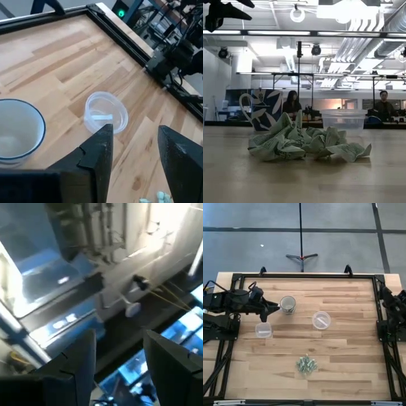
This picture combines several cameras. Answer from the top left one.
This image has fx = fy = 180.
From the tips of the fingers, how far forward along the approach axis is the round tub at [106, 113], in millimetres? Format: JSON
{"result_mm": 342}

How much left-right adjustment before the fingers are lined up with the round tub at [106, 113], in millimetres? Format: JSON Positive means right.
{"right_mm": -51}

